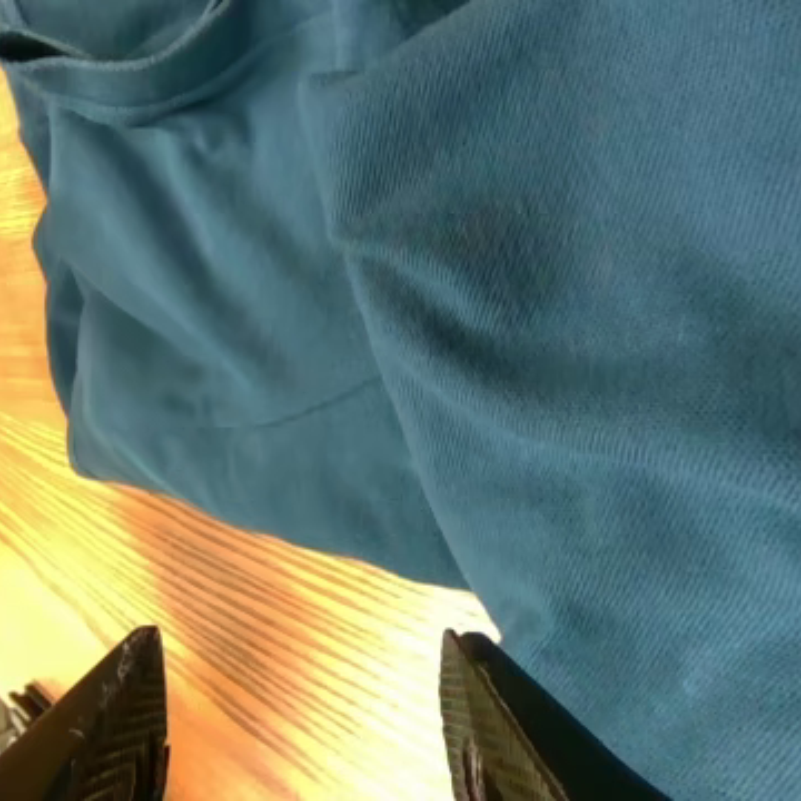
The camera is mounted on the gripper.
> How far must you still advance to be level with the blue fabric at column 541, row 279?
around 0.098 m
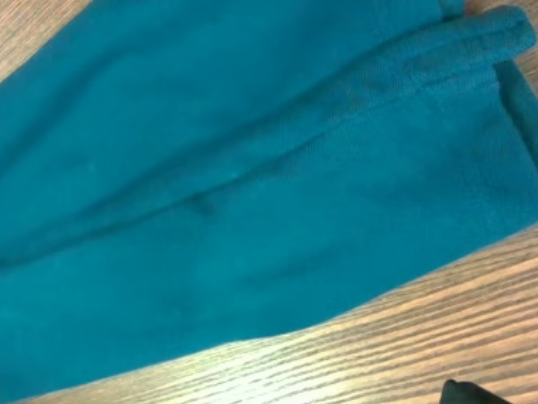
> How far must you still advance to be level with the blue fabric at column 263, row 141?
around 0.152 m
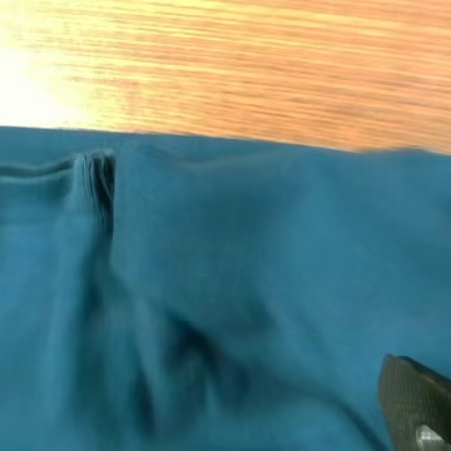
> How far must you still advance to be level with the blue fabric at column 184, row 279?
around 0.063 m
